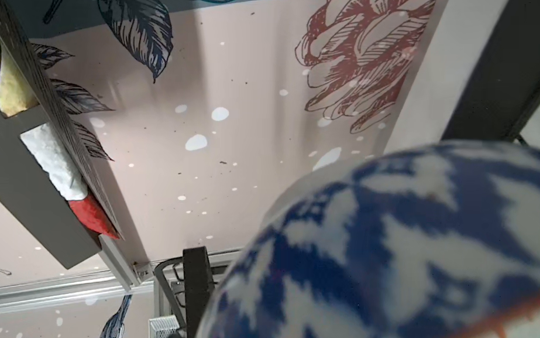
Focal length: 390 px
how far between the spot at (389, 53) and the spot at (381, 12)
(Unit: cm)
approx. 5.8 cm
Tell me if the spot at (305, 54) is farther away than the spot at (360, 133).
nope
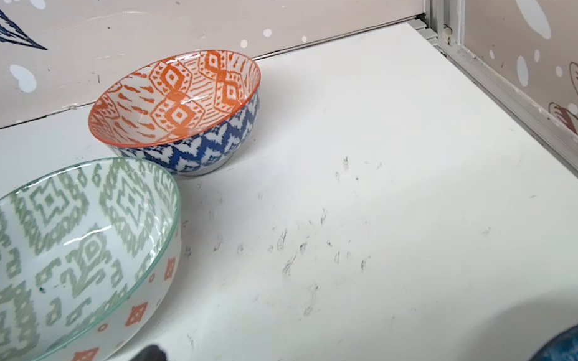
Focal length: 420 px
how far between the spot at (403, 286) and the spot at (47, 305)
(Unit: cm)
approx. 19.7 cm
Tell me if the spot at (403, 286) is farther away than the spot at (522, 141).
nope
